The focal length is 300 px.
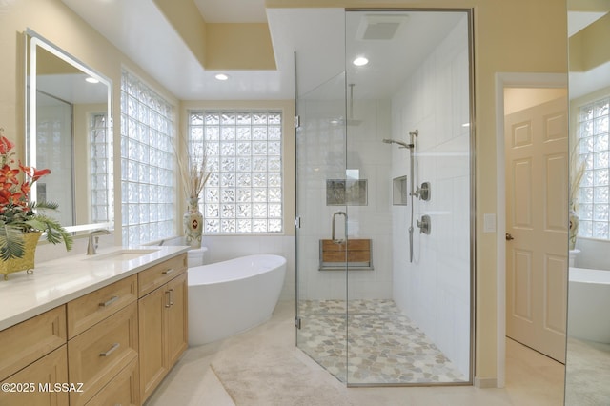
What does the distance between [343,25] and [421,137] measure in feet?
3.55

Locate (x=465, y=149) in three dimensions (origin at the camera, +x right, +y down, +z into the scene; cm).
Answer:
(111, -37, 205)

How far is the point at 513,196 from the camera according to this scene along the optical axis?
268 cm

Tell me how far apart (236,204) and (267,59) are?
5.84 feet

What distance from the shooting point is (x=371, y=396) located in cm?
189

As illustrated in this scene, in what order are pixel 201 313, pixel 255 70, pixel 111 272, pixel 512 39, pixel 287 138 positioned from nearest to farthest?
1. pixel 111 272
2. pixel 512 39
3. pixel 201 313
4. pixel 255 70
5. pixel 287 138

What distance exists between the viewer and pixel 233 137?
386 cm

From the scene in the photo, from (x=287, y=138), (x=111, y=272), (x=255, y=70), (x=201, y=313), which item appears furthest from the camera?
(x=287, y=138)

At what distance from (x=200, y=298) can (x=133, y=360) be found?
2.91 ft

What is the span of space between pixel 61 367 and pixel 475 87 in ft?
8.56

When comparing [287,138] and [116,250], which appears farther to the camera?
[287,138]

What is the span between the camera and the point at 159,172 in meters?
3.42

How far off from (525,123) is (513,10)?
1001 mm

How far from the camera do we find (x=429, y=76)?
8.02 feet

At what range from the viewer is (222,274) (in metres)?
3.35

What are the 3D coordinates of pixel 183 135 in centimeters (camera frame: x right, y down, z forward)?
(-155, -86, 380)

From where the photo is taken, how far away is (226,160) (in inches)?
152

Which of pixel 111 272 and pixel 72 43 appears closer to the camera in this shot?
pixel 111 272

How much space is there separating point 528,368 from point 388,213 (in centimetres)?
151

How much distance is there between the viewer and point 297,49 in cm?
250

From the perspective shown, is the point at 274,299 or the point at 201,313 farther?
the point at 274,299

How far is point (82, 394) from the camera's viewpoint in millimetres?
1183

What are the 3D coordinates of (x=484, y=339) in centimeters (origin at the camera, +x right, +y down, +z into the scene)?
(119, 91, 197)
